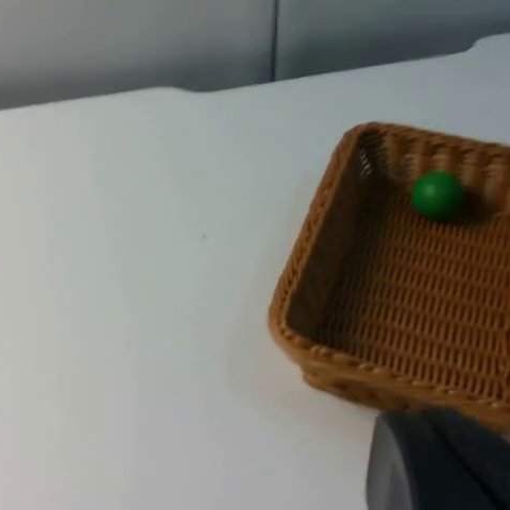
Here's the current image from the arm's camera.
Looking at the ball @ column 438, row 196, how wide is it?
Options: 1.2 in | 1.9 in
1.9 in
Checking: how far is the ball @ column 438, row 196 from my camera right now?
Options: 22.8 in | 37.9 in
22.8 in
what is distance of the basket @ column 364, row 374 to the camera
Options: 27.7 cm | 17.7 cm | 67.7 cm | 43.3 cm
43.3 cm
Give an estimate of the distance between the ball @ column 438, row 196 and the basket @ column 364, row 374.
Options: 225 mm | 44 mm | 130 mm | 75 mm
225 mm
